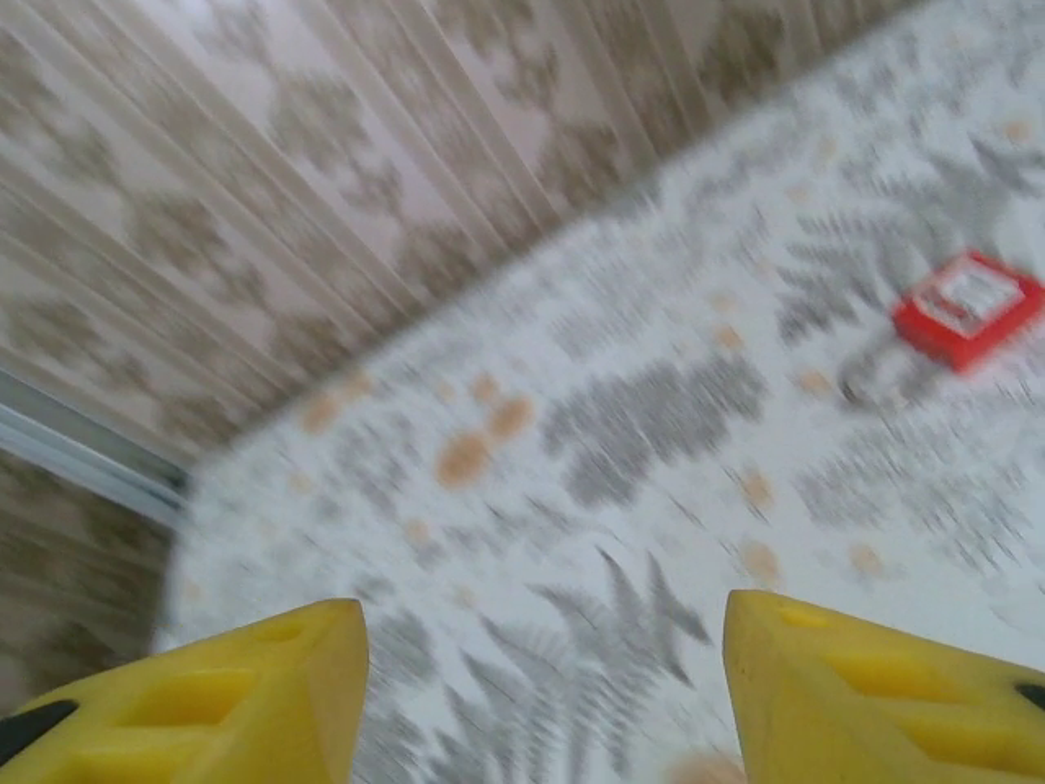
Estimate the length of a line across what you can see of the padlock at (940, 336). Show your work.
True size ≈ 4.3 cm
Endpoints: (908, 293), (967, 371)
Size in pixels = √((967 − 908)² + (371 − 293)²) = 98 px
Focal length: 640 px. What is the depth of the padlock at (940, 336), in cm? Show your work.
Depth = focal length × true size / size in pixels = 640 × 4.3 / 98 = 28.1 cm
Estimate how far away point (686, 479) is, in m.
0.320
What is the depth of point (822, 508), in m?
0.277
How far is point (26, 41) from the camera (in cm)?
38.3
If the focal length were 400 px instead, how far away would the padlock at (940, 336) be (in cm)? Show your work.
Depth = focal length × true size / size in pixels = 400 × 4.3 / 98 = 17.6 cm
